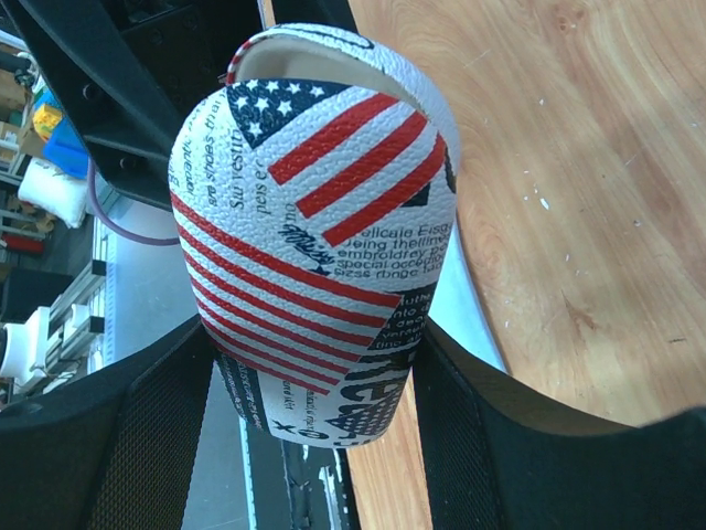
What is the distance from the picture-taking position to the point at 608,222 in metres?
0.28

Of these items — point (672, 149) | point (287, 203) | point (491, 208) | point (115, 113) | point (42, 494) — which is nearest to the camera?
point (42, 494)

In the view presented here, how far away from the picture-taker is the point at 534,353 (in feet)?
0.96

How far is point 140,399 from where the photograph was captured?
0.287ft

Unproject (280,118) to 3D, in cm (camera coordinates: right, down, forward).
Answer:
(-1.2, -2.5, 8.0)

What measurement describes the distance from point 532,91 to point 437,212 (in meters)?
0.28

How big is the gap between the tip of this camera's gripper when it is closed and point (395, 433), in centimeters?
23.2

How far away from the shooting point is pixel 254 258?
0.311ft

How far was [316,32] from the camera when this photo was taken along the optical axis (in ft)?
0.30

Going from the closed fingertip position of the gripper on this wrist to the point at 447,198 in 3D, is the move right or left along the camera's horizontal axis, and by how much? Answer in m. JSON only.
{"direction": "right", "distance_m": 0.031}

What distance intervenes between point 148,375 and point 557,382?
250mm

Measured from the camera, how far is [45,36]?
142mm

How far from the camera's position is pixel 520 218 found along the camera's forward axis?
0.31 m

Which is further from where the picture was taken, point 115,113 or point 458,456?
point 115,113

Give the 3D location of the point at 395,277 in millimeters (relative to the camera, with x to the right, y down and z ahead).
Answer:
(9, 3, 98)

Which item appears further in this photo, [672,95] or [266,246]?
[672,95]

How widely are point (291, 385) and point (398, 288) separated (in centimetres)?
4.3

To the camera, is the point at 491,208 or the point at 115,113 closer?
the point at 115,113

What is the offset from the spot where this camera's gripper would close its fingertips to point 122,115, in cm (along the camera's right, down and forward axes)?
(-7.2, -7.4, 2.1)

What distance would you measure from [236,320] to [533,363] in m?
0.23

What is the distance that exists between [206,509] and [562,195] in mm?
455

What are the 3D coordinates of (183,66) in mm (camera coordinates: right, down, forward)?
(-66, -77, 181)

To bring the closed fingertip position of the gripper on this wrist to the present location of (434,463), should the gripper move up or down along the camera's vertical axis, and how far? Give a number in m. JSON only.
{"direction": "down", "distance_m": 0.028}

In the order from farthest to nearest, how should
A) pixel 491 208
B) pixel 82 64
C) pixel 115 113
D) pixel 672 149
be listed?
pixel 491 208, pixel 672 149, pixel 115 113, pixel 82 64

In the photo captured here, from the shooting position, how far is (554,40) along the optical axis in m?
0.32

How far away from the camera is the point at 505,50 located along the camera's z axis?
0.34 meters

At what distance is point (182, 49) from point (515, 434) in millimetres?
177
